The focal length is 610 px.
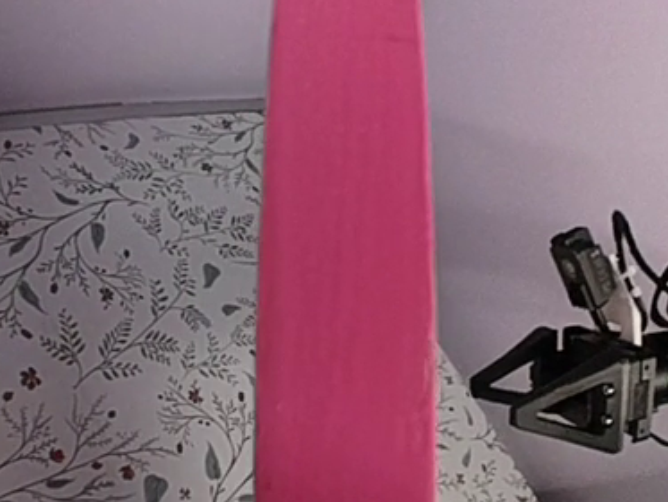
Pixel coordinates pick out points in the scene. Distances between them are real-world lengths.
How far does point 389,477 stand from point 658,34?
69.9 centimetres

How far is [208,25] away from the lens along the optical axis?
0.61 metres

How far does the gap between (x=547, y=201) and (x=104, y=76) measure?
52.6 cm

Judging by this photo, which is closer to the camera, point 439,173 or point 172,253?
point 172,253

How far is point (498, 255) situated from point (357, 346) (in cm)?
72.4

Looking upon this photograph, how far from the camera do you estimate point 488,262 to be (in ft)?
2.54

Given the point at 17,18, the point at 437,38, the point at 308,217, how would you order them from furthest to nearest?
the point at 437,38 > the point at 17,18 > the point at 308,217

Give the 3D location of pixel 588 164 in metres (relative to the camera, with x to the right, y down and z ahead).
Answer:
(0.302, -0.105, 0.678)

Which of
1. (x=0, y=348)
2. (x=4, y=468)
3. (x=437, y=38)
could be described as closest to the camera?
(x=4, y=468)

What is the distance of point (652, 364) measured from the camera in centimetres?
36.3

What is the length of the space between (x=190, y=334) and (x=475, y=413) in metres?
0.40

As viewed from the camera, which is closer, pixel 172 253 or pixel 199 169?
pixel 172 253

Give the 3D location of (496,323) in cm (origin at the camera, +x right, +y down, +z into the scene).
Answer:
(21.4, 9.5, 78.0)

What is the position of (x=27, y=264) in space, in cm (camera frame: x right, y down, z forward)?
(-24.8, 1.0, 45.3)

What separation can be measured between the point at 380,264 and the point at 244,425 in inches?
18.49

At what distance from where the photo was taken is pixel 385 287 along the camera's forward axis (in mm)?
73

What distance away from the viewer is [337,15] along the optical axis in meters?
0.08

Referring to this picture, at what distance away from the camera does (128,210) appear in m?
0.56

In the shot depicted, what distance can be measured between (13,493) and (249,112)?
0.56 m

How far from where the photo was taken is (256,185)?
706mm

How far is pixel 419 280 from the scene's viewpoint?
7.3 cm

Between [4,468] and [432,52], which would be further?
[432,52]

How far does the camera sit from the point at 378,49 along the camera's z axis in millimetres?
81
